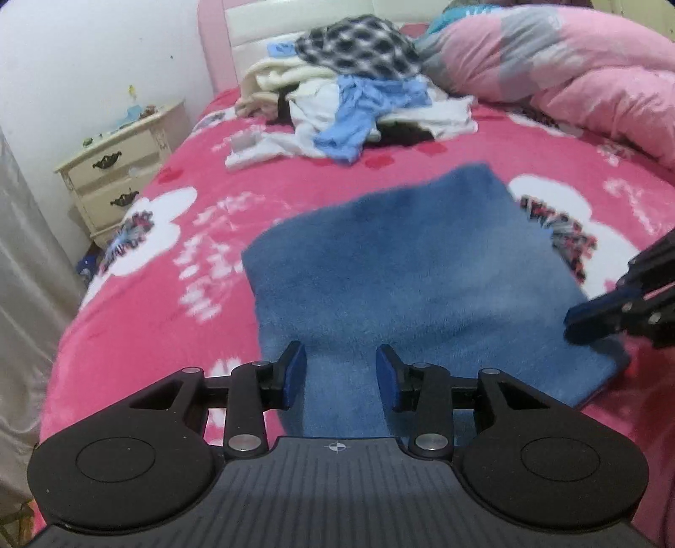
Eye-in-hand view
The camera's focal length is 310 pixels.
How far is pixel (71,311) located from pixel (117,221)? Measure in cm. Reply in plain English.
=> Close to 43.7 cm.
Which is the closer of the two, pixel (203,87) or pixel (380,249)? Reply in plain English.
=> That would be pixel (380,249).
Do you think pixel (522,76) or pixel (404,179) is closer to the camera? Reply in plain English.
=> Looks like pixel (404,179).
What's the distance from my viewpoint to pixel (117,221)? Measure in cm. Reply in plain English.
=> That's 110.2 cm.
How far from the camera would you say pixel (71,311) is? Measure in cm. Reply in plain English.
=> 87.8 cm.
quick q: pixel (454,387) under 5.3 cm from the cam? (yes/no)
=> No
